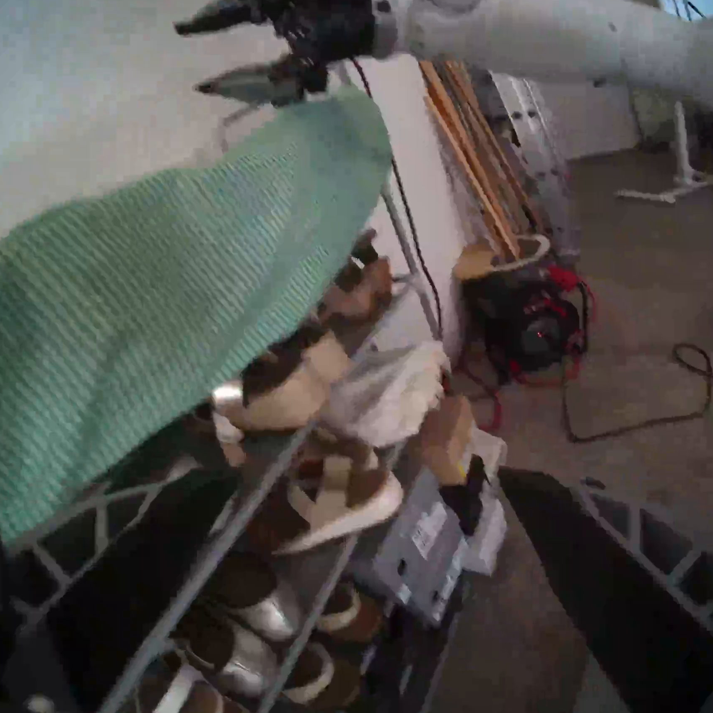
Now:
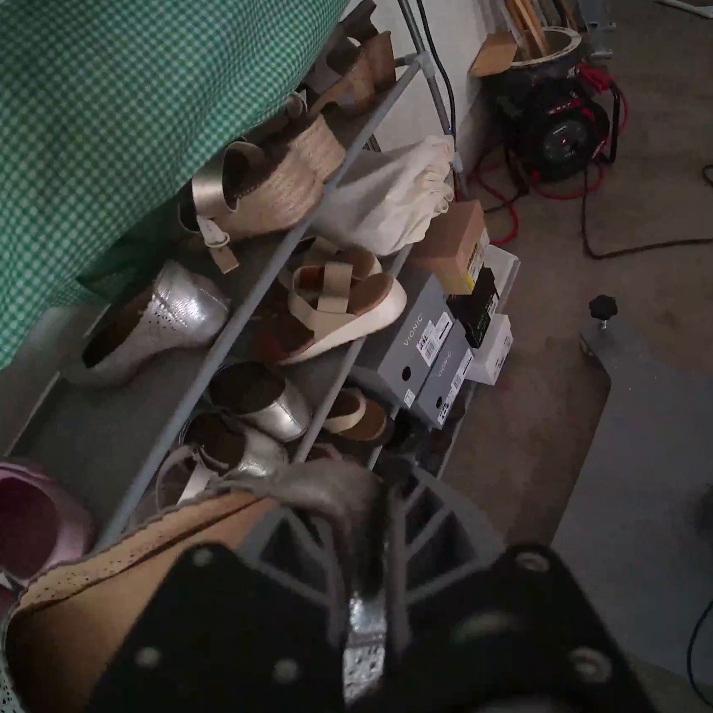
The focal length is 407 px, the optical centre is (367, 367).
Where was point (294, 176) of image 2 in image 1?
[304, 383]
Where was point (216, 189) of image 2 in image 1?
[236, 392]
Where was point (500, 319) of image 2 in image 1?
[493, 504]
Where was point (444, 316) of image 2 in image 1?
[438, 506]
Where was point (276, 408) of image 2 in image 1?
[268, 605]
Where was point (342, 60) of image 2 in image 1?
[348, 279]
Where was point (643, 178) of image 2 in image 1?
[616, 364]
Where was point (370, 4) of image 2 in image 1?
[372, 232]
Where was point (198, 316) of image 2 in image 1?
hidden
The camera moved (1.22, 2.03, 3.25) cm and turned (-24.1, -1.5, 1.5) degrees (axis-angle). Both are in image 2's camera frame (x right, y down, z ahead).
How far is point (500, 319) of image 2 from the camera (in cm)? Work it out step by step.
Match in image 1: (493, 504)
Lens distortion: small
Corrected for the turn = (493, 504) rotated by (24.1, 1.5, -1.5) degrees = (500, 325)
Disparity in y = 325 - 319 = 6 px, too small to triangulate
Depth by eye: about 94.4 cm
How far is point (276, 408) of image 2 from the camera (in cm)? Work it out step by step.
Match in image 1: (268, 605)
Lens distortion: too large to triangulate
Depth by eye: about 46.4 cm
